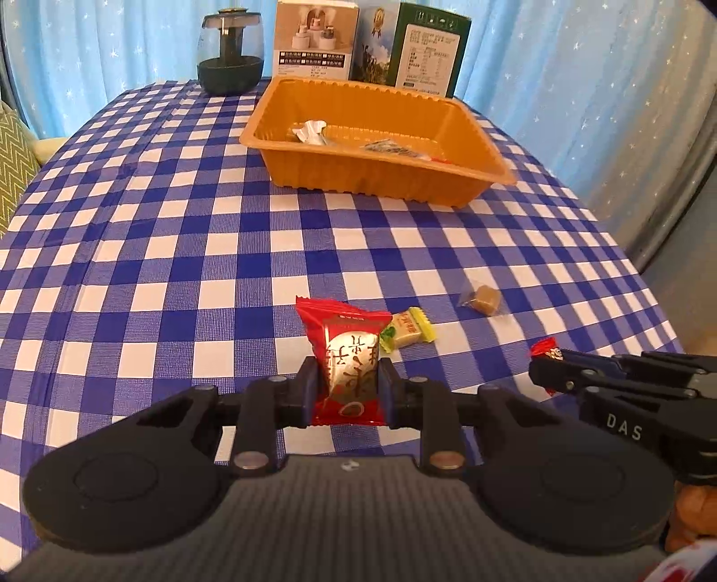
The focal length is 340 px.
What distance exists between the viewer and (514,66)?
0.67 metres

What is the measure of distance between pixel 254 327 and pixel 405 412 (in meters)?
0.16

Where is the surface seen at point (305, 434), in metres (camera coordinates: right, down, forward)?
(-0.026, 0.089, 0.182)

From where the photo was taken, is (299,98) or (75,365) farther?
(299,98)

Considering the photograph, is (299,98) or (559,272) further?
(299,98)

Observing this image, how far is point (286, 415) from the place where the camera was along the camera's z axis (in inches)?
3.50

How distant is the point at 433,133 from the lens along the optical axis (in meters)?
0.45

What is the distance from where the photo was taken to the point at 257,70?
0.51 m

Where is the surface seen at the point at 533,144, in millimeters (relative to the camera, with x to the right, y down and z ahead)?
(546, -410, 819)

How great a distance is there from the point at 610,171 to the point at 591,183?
0.10 meters

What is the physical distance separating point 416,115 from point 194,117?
33.9 cm

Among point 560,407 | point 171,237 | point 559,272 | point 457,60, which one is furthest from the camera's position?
point 457,60

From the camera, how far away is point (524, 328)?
256 millimetres

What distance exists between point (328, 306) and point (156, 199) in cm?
25.3

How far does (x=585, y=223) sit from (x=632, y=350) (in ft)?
0.72

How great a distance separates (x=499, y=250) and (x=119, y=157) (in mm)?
476

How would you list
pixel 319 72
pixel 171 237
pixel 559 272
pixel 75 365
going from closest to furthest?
pixel 75 365
pixel 171 237
pixel 559 272
pixel 319 72

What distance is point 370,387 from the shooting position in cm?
14.4

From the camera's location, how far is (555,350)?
18.1cm

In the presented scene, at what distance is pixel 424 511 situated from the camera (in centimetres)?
4.6

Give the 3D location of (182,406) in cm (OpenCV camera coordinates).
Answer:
(-4.7, 3.5, 8.1)

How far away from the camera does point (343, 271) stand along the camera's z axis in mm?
271
